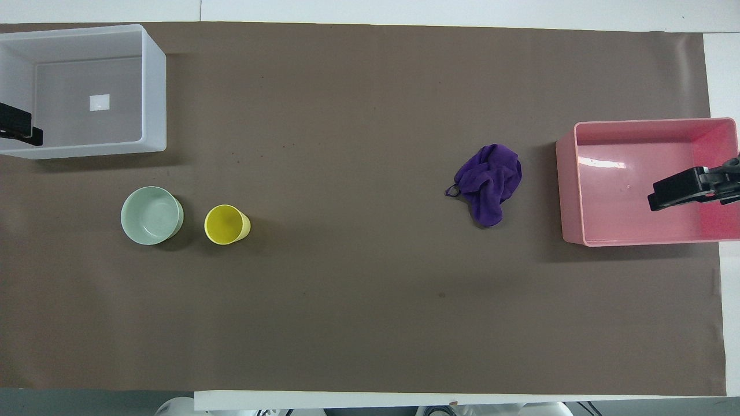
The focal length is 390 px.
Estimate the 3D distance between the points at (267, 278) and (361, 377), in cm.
28.5
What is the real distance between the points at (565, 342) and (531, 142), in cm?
43.4
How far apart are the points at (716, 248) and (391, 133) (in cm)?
74.0
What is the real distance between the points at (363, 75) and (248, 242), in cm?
44.4
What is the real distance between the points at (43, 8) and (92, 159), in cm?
37.5
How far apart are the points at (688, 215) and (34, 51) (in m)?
1.462
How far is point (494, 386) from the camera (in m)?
0.818
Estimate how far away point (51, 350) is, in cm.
81.6
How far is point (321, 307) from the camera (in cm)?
83.7
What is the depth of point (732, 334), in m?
0.828
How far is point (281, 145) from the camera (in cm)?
86.4
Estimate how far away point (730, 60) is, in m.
0.879
